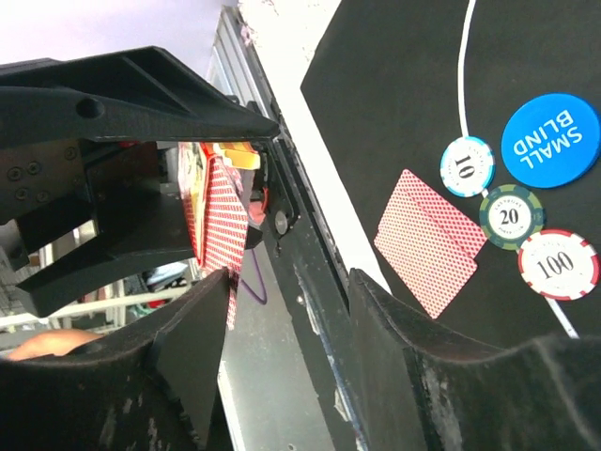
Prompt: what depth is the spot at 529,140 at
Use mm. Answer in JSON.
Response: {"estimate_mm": 207}

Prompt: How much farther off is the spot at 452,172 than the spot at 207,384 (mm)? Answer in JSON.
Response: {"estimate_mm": 142}

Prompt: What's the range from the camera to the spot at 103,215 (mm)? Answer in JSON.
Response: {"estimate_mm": 205}

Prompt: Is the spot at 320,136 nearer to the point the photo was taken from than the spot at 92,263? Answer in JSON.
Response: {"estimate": false}

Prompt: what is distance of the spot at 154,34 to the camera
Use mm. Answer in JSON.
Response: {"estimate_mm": 593}

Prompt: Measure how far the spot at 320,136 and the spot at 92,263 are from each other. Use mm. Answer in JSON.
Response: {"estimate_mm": 271}

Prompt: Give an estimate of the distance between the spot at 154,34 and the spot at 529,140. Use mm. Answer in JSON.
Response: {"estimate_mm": 598}

